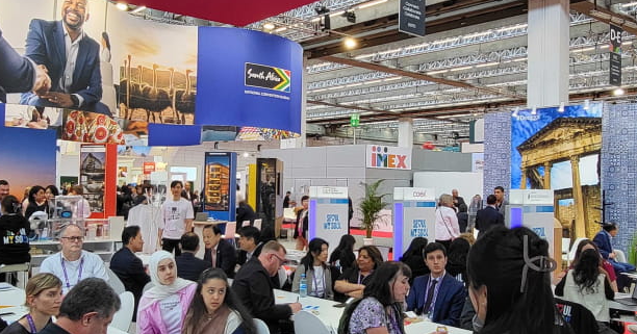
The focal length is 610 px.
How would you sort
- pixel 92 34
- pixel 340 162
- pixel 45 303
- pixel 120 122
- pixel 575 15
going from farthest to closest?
pixel 340 162 > pixel 575 15 > pixel 120 122 > pixel 92 34 > pixel 45 303

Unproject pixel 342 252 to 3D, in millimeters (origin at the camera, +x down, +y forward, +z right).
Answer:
(849, 6098, 243)

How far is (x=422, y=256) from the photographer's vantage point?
5.68m

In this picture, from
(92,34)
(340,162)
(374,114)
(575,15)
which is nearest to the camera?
(92,34)

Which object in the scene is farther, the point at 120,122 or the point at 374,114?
the point at 374,114

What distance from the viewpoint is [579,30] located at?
1371cm

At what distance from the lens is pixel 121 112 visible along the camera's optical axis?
821 cm

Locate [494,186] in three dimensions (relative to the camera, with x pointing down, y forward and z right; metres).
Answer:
(0.36, 11.30, 3.24)

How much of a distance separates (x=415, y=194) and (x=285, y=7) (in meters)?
6.19

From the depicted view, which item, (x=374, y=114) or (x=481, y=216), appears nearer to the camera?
(x=481, y=216)

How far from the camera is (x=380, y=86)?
67.4 ft

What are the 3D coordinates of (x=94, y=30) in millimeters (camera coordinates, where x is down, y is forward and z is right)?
(-1739, 7801, -2862)

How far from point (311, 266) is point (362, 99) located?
17.8 m

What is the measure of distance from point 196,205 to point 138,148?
2251mm

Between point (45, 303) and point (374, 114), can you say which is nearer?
point (45, 303)

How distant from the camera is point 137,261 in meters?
5.43

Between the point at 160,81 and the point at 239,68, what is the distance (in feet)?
3.68

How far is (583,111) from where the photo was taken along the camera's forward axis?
9.71 meters

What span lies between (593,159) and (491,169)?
1901mm

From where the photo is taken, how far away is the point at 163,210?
961 centimetres

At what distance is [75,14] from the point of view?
7.61 m

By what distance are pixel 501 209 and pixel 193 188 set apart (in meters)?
12.4

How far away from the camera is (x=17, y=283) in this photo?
26.0 feet
